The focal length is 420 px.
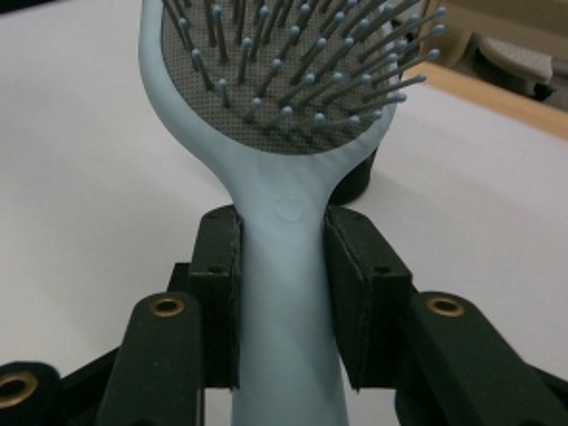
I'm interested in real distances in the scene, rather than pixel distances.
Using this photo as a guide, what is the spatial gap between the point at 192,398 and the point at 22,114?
13.52 inches

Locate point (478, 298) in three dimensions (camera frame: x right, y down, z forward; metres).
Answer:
(0.106, 0.047, 0.238)

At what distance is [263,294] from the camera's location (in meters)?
0.09

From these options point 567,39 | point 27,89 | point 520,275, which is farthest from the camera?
point 567,39

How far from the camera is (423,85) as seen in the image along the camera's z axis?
41.1 cm

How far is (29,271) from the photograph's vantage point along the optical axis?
0.21m

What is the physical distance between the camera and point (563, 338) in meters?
0.23

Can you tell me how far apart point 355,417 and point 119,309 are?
0.404 feet

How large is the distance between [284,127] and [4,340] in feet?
0.59

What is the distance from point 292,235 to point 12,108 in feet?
1.07

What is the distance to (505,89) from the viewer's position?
173.1 centimetres

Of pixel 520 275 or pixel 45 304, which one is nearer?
pixel 45 304

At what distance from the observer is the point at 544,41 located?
1246 mm

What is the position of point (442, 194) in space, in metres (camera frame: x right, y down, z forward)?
(0.108, -0.012, 0.297)

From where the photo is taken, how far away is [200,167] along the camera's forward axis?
290 millimetres

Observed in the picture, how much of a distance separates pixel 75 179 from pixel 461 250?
0.823 ft

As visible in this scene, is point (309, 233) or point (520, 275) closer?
point (309, 233)

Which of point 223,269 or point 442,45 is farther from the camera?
point 442,45

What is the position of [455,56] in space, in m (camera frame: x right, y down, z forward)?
(0.710, -0.652, 1.805)

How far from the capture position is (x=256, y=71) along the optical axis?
9.4 cm

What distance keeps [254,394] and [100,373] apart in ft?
0.10

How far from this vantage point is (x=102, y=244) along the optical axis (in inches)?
9.16

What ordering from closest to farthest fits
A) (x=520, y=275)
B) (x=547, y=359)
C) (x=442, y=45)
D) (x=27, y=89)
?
(x=547, y=359) < (x=520, y=275) < (x=27, y=89) < (x=442, y=45)
